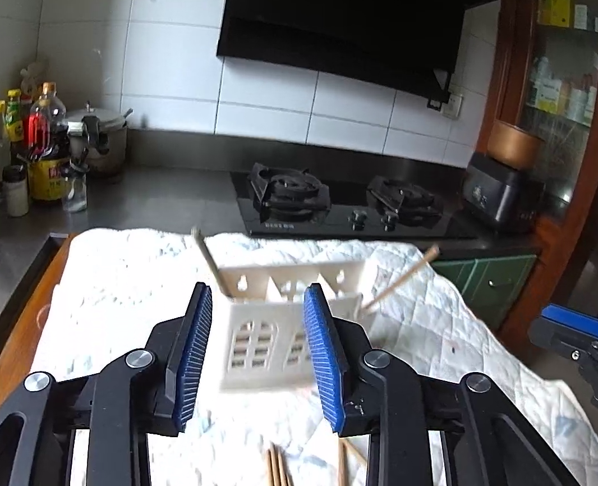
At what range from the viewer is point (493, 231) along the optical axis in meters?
1.147

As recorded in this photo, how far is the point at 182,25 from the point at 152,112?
31.3 cm

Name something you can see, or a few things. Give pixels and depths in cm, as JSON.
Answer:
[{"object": "gas hob", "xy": [343, 202], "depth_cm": 113.2}, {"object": "white slotted utensil holder", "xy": [283, 325], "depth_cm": 34.1}, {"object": "black appliance", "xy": [501, 196], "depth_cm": 108.4}, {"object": "quilted white cloth", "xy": [120, 292], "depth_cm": 48.2}]

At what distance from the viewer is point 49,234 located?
0.590 meters

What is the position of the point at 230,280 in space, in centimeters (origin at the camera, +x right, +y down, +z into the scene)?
(-7.2, 4.1, 36.4)

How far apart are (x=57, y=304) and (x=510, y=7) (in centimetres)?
191.2

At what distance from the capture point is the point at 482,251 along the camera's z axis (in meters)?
1.007

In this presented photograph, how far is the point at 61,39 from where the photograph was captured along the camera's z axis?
2.583ft

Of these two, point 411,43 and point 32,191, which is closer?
point 32,191

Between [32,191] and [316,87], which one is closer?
[32,191]

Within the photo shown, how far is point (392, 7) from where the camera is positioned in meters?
0.973

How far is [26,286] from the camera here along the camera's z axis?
0.462 m

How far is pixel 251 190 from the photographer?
1.045m

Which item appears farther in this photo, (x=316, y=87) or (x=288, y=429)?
(x=316, y=87)

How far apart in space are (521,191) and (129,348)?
1252mm

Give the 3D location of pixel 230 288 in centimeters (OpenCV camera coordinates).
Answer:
(-7.3, 5.0, 36.7)

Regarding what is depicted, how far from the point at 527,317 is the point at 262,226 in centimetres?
117.3

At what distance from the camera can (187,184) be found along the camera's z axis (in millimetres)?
987
